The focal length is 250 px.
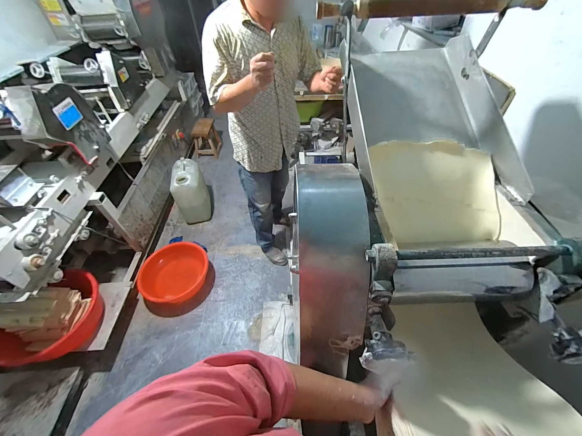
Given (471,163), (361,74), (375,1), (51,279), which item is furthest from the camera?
(51,279)

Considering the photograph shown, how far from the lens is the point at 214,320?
4.715 ft

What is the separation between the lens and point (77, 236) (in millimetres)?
1194

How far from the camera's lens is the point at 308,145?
2370mm

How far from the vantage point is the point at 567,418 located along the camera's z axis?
0.366 metres

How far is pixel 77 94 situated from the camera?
1.177 metres

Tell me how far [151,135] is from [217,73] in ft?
4.178

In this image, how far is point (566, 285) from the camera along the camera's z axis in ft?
1.324

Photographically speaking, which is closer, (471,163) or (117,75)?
(471,163)

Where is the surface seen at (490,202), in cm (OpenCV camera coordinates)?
(40.9, -3.1, 51.2)

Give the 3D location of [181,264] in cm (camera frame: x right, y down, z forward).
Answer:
(-69.0, 29.6, 156.8)

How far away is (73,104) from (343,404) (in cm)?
153.4

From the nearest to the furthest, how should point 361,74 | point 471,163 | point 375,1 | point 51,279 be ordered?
1. point 375,1
2. point 471,163
3. point 361,74
4. point 51,279

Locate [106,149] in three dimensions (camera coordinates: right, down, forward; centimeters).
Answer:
(-99.7, -37.2, 135.0)

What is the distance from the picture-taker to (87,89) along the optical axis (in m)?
1.557

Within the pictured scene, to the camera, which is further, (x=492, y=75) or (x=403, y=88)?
(x=492, y=75)

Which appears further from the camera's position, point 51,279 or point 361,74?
point 51,279

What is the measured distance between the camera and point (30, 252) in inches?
38.27

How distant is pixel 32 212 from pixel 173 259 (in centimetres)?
70.8

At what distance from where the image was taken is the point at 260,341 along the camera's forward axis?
4.437ft

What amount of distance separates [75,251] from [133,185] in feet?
1.651

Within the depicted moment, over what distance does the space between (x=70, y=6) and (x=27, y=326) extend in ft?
6.219

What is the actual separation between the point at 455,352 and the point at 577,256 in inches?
11.29
